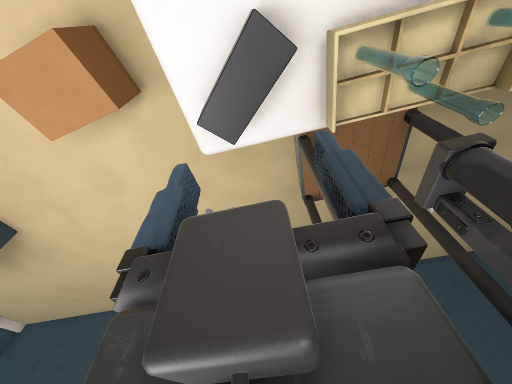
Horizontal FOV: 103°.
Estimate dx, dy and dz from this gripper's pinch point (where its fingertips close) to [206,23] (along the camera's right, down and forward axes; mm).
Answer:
(-54, -170, 74)

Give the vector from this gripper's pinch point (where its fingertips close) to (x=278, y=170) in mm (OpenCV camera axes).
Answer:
(147, -116, 1148)

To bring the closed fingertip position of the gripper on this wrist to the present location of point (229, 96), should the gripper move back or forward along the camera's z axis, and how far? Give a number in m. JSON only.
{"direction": "forward", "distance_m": 0.075}

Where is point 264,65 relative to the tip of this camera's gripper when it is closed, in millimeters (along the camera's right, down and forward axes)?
(12, -111, 57)

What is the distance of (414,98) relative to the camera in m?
0.296

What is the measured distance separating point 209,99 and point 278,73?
0.269 ft

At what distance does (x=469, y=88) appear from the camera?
11.48 inches

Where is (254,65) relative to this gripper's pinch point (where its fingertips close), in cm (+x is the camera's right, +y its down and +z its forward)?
(0.1, -11.1, 5.7)

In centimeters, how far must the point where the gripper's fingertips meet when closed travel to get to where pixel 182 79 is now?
19.1

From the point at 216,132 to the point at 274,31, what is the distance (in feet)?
0.401

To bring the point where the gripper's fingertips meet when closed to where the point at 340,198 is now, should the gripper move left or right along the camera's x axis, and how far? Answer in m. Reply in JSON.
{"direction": "right", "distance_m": 0.050}

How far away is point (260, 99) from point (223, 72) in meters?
0.049

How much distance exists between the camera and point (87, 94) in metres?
0.736

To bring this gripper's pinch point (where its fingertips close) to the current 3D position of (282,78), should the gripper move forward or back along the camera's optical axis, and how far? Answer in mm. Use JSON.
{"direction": "forward", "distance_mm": 116}

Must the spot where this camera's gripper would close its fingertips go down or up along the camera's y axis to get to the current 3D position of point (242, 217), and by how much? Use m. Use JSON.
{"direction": "down", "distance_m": 0.029}

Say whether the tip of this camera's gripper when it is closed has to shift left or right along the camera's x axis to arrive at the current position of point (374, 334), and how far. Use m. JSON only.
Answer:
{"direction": "right", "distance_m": 0.030}

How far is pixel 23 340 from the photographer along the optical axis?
8.321 ft

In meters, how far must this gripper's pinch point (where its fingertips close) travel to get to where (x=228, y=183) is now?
1.206

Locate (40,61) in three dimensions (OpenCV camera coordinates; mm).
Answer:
(-705, -427, 664)

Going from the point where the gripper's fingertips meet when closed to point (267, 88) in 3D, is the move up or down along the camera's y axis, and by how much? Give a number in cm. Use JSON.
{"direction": "up", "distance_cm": 9.5}
